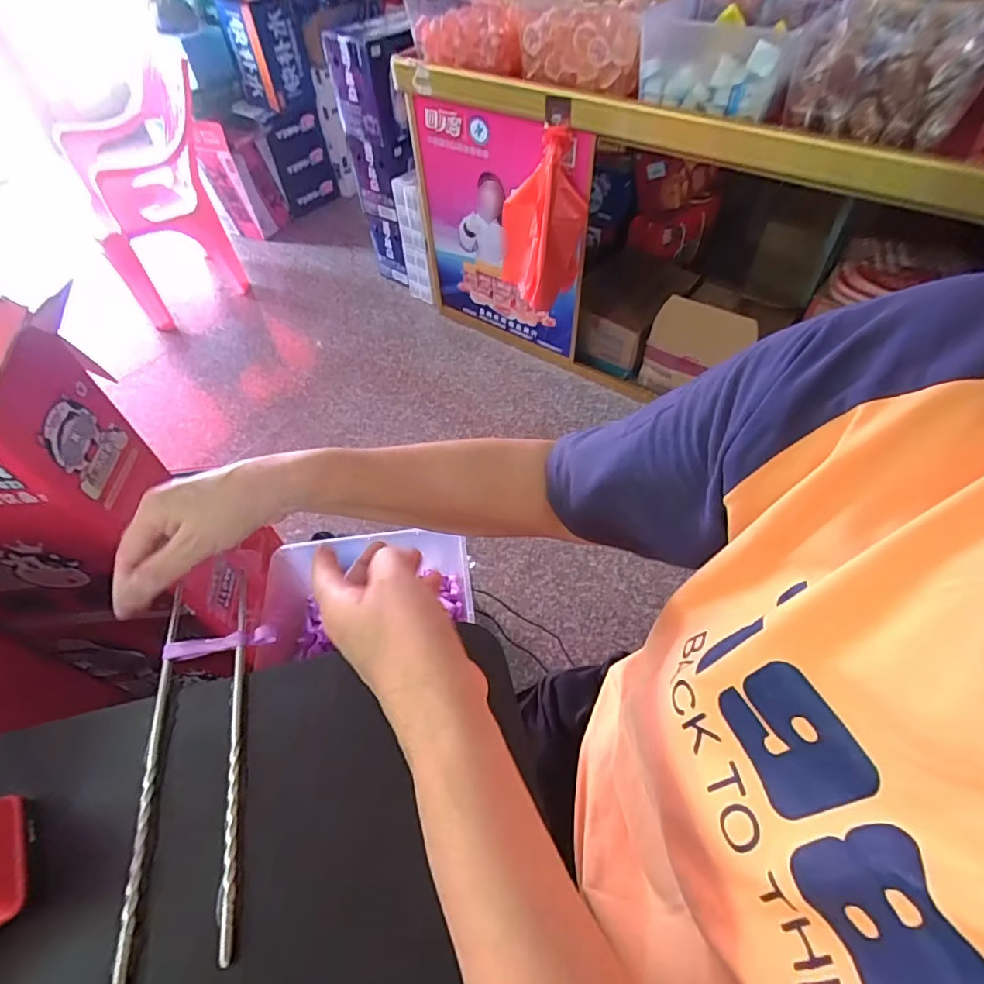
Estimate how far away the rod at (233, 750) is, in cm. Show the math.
Edge pixels: (241, 580), (226, 969)
Real size ≈ 23.6 cm
Apparent size = √((241 - 226)² + (969 - 580)²) = 389 px
Focal length ≈ 520 px
Distance from the camera = focal length · real size / apparent size = 520 · 23.6 / 389 = 31.5 cm
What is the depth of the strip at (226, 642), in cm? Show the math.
Edge pixels: (162, 654), (275, 634)
Real size ≈ 7.7 cm
Apparent size = √((275 - 162)² + (654 - 634)²) = 115 px
Distance from the camera = focal length · real size / apparent size = 520 · 7.7 / 115 = 34.8 cm
